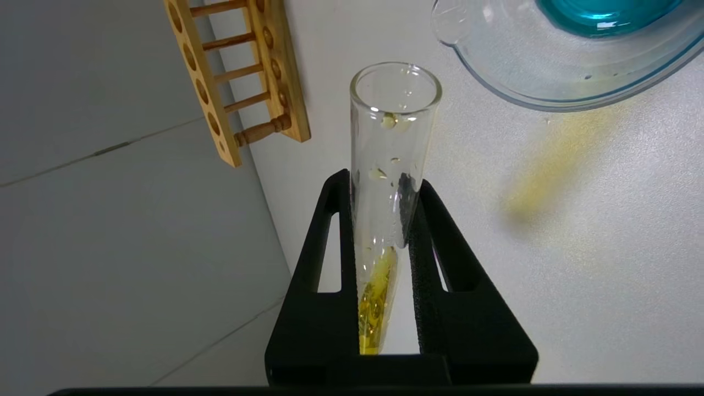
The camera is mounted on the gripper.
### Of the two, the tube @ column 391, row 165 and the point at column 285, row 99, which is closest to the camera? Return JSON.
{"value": "tube @ column 391, row 165"}

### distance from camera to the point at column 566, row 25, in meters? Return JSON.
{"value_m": 0.138}

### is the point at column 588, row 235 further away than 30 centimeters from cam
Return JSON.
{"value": false}

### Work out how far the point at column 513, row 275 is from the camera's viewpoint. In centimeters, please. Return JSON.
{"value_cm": 22.4}

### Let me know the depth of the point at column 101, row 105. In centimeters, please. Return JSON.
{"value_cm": 44.0}

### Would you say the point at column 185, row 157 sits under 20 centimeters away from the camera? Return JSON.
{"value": false}

